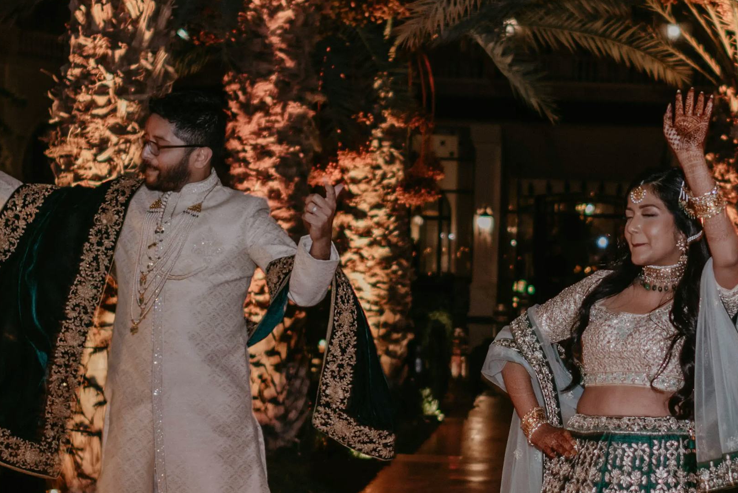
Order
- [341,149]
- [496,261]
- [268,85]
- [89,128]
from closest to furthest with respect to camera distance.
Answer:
[89,128] → [268,85] → [341,149] → [496,261]

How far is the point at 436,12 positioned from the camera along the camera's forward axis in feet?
45.8

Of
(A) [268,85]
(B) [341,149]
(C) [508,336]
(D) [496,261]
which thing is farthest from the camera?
(D) [496,261]

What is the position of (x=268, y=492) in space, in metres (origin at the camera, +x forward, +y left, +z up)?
(5.34, 0.34, -0.83)

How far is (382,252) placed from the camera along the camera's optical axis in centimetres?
1840

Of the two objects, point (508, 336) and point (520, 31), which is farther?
point (520, 31)

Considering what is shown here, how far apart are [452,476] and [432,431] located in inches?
160

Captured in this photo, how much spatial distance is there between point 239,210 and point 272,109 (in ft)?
30.0

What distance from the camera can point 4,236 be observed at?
18.0 ft

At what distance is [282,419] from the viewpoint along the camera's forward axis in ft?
47.3

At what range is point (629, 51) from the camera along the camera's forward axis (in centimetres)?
1958

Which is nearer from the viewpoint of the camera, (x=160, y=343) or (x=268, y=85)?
(x=160, y=343)

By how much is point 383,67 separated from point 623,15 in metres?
3.08

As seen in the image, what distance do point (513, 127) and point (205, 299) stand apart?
96.1 feet

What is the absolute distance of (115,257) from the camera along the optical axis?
5.49 metres

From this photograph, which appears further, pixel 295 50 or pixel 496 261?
pixel 496 261

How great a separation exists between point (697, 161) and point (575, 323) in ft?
2.26

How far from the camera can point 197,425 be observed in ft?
17.3

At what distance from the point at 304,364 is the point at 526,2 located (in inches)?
171

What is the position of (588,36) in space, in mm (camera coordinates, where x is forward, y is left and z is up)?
(19281, -2643, 2518)

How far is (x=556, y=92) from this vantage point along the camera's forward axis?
33.8 metres

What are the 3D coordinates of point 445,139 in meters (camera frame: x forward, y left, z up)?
(34.13, -1.63, 2.26)

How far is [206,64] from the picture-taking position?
26220 mm
